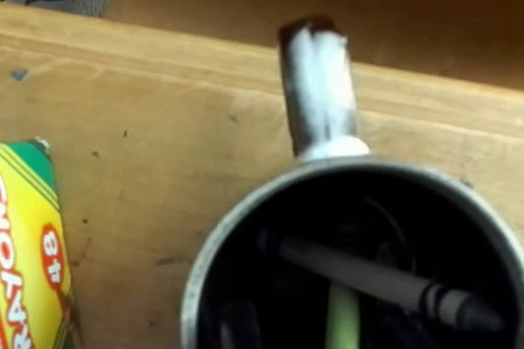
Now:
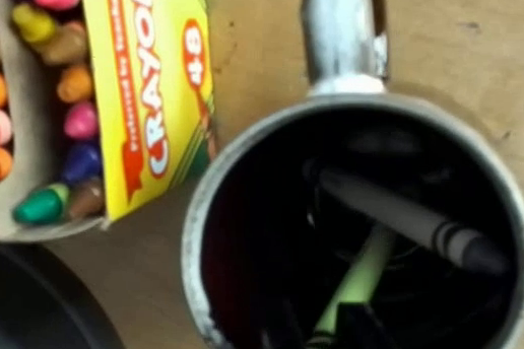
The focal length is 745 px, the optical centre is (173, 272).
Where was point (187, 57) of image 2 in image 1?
[46, 260]
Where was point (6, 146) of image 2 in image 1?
out of view
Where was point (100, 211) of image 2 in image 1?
out of view
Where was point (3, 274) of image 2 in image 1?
out of view
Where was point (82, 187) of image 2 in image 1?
out of view
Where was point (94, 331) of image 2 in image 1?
out of view
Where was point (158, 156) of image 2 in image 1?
out of view
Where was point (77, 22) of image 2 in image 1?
out of view
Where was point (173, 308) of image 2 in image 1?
out of view
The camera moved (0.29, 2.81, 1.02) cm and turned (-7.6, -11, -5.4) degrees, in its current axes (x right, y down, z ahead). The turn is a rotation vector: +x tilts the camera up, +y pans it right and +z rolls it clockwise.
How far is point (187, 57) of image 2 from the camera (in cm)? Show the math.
Same point in image 1: (46, 260)
Lens distortion: small
With the camera's turn undone = (46, 260) rotated by (7.6, 11, 5.4) degrees = (196, 156)
Disparity in y = 156 - 57 = 99 px
Pixels from centre = 156 - 272 = -116 px
Depth = (focal length · move down - pixels from centre · move ahead) / disparity = (745 · 2.81 - (-116) · 1.02) / 99 = (2093.45 - (-118.32)) / 99 = 2211.77 / 99 = 22.3 cm
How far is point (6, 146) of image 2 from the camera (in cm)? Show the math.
Same point in image 1: out of view, so can't triangulate
Depth by eye ≈ 17.3 cm
